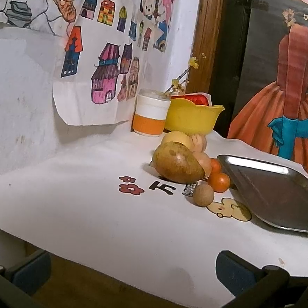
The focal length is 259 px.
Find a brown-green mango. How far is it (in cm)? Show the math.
Location: (177, 166)
Edge pixels: (162, 144), (189, 184)
Apparent size = √((189 - 162)² + (184 - 144)²) = 48 px
Actual size ≈ 6.6 cm
Distance from the camera = focal length · actual size / apparent size = 259 · 6.6 / 48 = 35.6 cm
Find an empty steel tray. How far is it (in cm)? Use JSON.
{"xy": [285, 197], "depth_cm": 38.5}
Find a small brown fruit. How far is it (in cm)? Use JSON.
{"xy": [203, 195], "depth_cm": 29.4}
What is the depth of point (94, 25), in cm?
34.3
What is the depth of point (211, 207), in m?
0.30
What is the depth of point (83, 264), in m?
0.18
